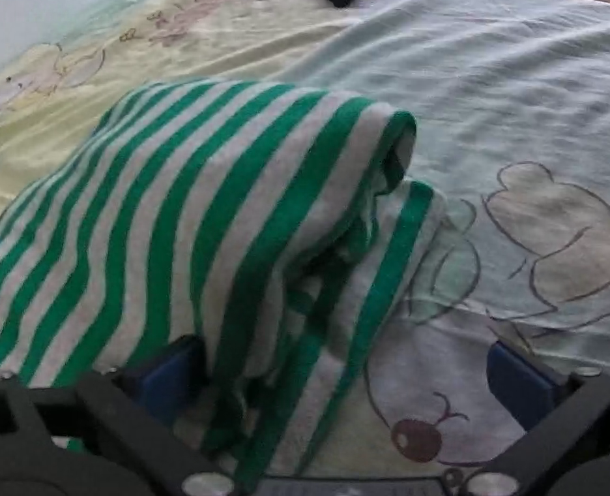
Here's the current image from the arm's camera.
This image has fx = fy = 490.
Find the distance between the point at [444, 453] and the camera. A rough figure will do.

The scene depth at the point at [444, 453] is 14 cm.

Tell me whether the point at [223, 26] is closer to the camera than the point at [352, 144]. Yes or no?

No

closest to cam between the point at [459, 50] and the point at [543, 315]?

In the comparison between the point at [459, 50] and the point at [543, 315], the closer to the camera is the point at [543, 315].

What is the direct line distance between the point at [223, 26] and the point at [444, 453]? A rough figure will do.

distance from the point at [223, 26] to the point at [444, 453] is roughly 40 cm

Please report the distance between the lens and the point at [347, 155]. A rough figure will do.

In this image, the depth of the point at [347, 155] is roughly 16 cm.

